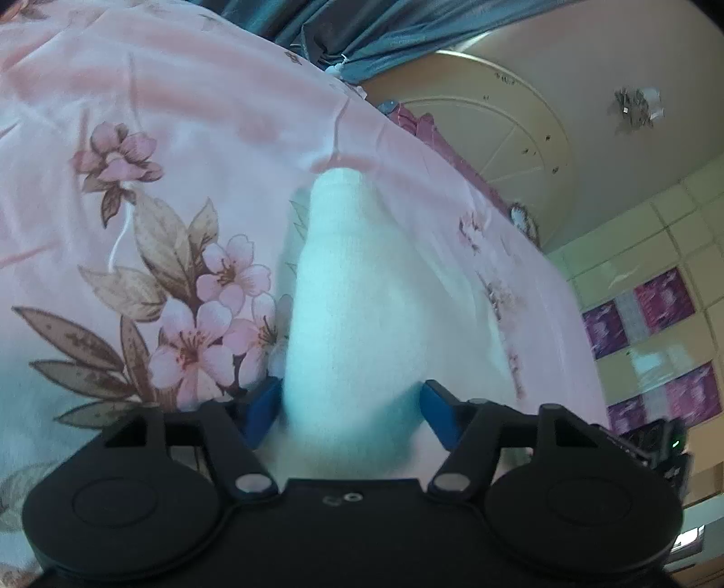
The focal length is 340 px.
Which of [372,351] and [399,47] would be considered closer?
[372,351]

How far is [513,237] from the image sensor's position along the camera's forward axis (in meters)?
0.59

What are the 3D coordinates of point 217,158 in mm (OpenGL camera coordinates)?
(-79, 87, -172)

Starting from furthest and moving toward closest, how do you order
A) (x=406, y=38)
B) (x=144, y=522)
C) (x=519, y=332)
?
(x=406, y=38), (x=519, y=332), (x=144, y=522)

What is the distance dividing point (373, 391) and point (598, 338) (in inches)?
106.55

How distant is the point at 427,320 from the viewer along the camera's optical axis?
0.18m

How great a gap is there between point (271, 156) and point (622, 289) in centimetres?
278.4

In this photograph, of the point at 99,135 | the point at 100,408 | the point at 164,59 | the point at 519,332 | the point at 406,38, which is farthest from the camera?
the point at 406,38

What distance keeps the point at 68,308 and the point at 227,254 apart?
0.272ft

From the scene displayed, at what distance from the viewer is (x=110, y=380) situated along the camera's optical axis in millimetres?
100

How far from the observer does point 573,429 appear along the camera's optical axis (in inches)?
2.98

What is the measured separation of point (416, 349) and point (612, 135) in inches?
90.17

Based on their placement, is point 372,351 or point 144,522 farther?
point 372,351

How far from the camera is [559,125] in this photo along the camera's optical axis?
1412 mm

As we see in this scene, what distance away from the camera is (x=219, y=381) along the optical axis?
0.433ft

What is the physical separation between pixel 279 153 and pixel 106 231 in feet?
0.44

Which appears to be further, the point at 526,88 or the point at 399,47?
the point at 526,88

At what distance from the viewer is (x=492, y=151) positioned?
1.60m

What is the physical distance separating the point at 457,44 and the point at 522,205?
121.5cm

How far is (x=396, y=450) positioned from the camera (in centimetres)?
14.2

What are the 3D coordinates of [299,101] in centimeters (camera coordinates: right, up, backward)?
(-4.8, 18.1, -25.5)

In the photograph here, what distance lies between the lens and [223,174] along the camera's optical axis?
0.17m

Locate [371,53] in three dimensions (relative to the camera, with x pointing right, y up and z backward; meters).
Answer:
(0.072, 1.038, -1.093)
